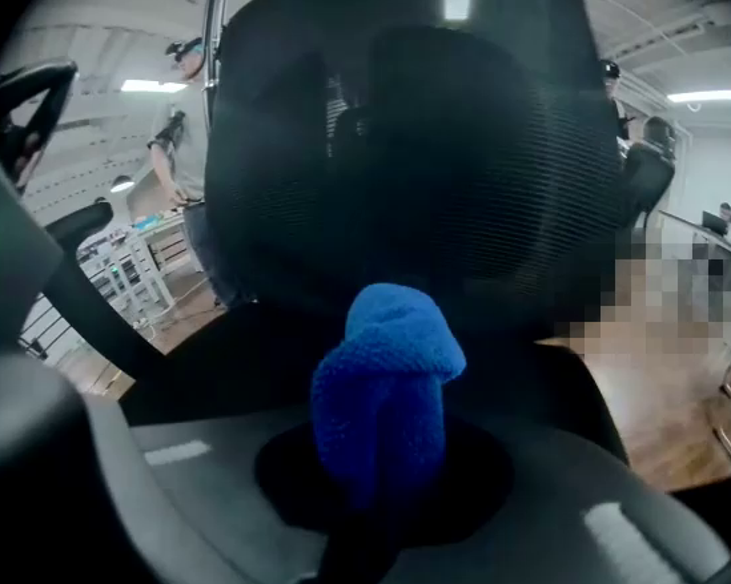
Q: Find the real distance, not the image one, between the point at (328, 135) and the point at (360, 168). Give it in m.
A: 0.040 m
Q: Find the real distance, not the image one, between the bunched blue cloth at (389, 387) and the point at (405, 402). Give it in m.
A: 0.006 m
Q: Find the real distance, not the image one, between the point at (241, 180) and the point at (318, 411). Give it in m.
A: 0.248 m
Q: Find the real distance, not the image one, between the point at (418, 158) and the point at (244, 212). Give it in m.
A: 0.204 m
